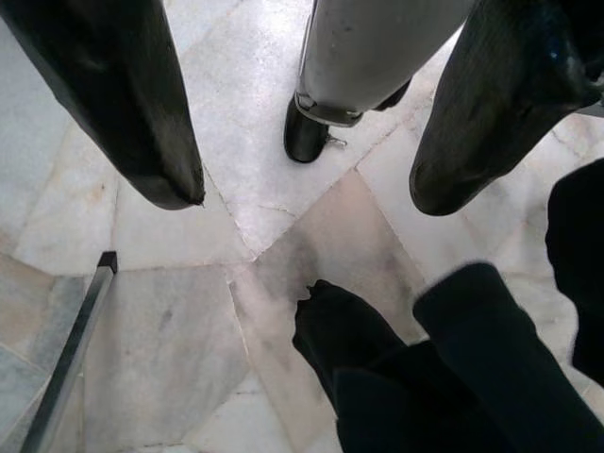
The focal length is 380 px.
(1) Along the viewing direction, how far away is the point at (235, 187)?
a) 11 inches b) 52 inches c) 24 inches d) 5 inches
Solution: c
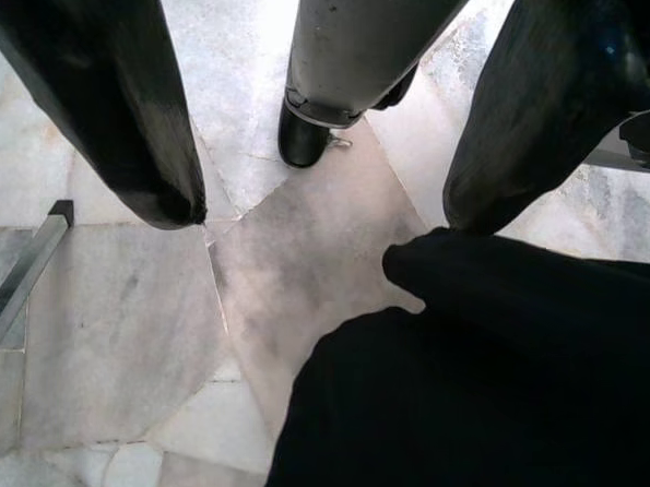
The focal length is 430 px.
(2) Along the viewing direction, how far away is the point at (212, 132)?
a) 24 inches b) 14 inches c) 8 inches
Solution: a
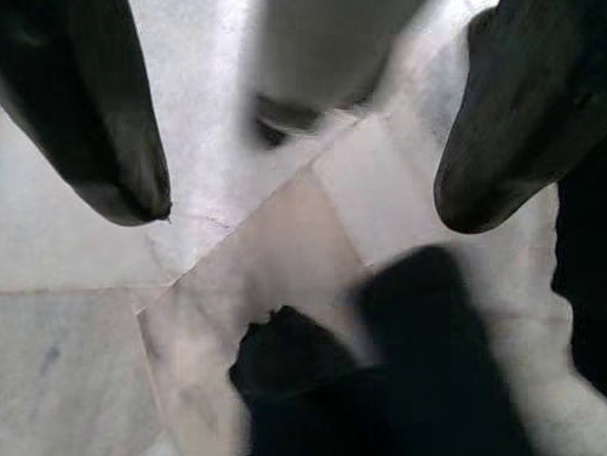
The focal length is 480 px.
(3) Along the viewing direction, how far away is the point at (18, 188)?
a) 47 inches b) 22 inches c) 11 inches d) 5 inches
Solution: b
